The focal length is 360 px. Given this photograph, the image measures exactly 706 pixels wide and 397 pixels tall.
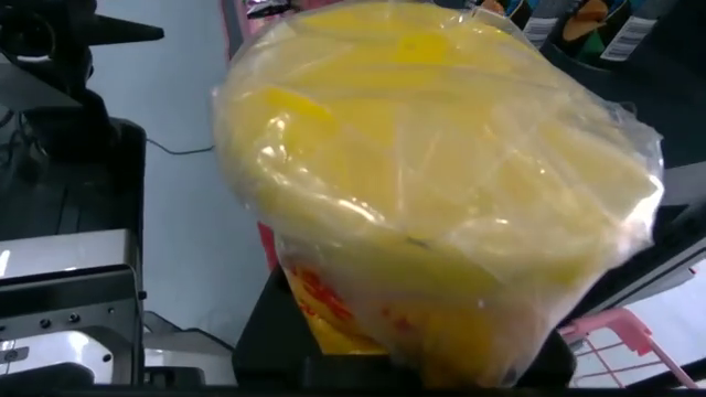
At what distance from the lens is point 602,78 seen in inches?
11.89

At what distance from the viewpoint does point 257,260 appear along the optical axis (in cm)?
108.2

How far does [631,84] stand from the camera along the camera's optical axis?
304mm

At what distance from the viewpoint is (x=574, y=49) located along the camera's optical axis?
277 millimetres

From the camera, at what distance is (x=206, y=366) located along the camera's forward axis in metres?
0.729

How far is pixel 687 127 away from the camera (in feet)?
0.900

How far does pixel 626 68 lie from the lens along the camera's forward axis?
0.310 meters

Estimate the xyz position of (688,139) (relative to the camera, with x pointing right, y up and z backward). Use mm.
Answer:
(251, 43, -266)

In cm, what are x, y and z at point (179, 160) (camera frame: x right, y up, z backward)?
(-61.9, 13.6, -130.7)

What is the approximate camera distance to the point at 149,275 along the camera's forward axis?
3.391 ft

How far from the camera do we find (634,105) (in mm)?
294

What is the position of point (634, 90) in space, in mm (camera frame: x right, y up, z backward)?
(239, 90, -301)
